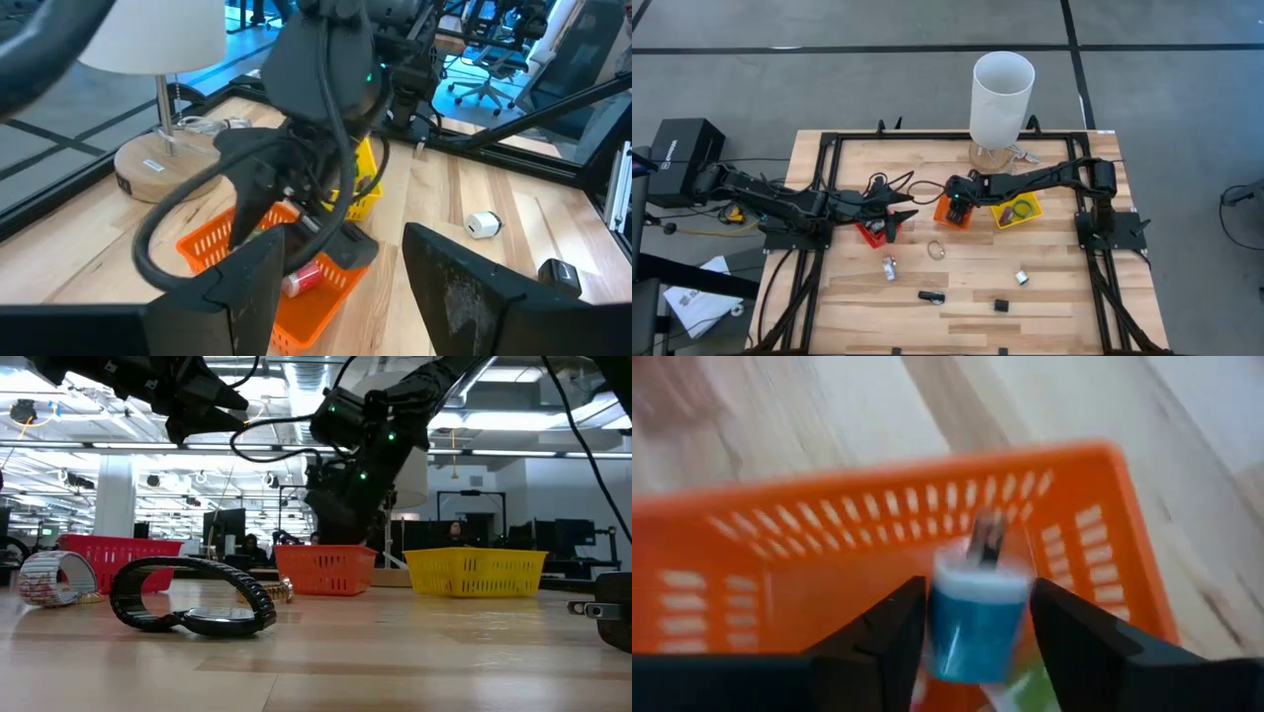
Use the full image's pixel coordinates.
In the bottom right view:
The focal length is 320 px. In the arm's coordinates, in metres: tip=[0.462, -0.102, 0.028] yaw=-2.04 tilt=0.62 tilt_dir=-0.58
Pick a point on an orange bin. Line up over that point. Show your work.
Orange bin: at (810, 529)
Where the gripper would land: (979, 590)
Offset right in the image ≈ -0.060 m
Offset up in the image ≈ 0.022 m
Image right, in the arm's axes = (cos(yaw), sin(yaw)) = (cos(-2.04), sin(-2.04)) = (-0.452, -0.892)
Image up, in the arm's axes = (-sin(yaw), cos(yaw)) = (0.892, -0.452)
Move = offset right * image right + offset up * image up = -0.060 * (-0.452, -0.892) + 0.022 * (0.892, -0.452) = (0.047, 0.044) m
New position = tip + move = (0.462, -0.102) + (0.047, 0.044) = (0.509, -0.058) m
Distance to move = sqrt(0.047^2 + 0.044^2) = 0.064 m
Lined up before the move (within 0.02 m)? 0.064 >= 0.02, so no
